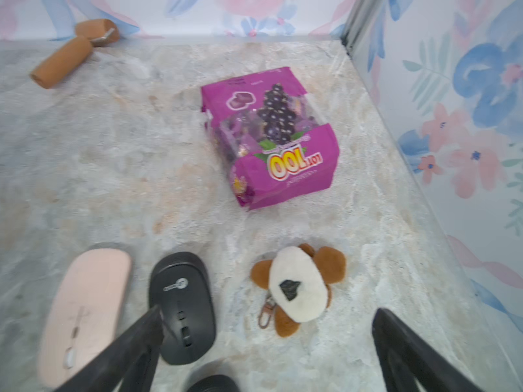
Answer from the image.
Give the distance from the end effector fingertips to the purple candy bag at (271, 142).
20.0 cm
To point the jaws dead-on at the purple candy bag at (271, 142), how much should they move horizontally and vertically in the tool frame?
0.4 cm left; 2.4 cm up
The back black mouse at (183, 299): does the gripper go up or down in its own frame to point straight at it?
down
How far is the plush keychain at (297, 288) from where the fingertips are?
14.8 cm
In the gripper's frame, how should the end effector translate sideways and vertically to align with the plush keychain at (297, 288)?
2.4 cm right; 9.9 cm down
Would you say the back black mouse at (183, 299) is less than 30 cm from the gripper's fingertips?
yes
